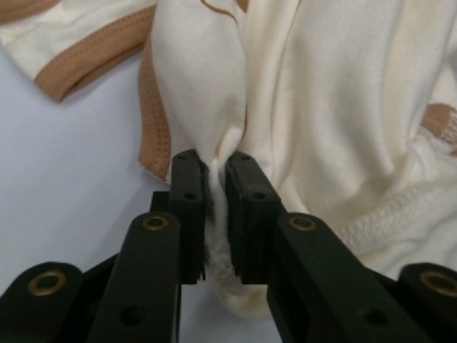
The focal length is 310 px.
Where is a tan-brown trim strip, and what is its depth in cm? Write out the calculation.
Position in the image: (109, 46)
Edge pixels: (89, 35), (109, 67)
Apparent size = √((109 − 89)² + (67 − 35)²) = 38 px
Real size ≈ 1.5 cm
Distance from the camera = focal length × real size ÷ apparent size = 310 × 1.5 ÷ 38 = 12.2 cm
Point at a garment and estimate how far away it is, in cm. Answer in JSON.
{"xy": [336, 87], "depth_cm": 11.0}
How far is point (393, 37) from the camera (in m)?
0.12
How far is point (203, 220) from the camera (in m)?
0.08
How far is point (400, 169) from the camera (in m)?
0.11
